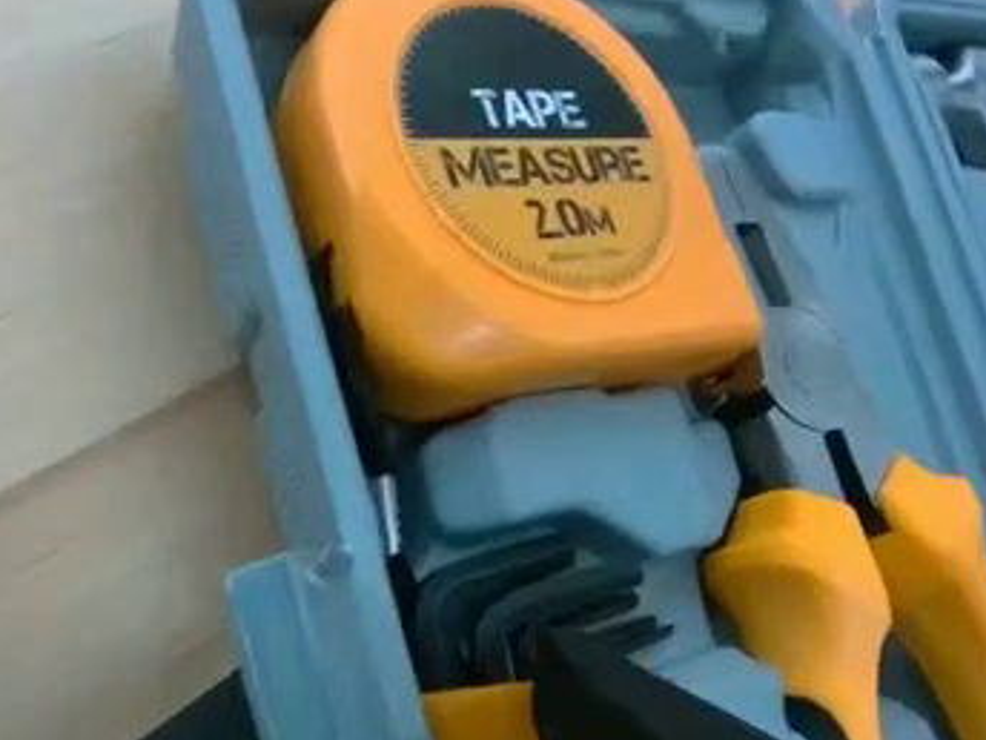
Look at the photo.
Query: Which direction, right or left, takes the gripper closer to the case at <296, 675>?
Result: left
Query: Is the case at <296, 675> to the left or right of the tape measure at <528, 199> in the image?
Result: left
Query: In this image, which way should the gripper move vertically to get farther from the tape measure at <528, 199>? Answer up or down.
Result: down
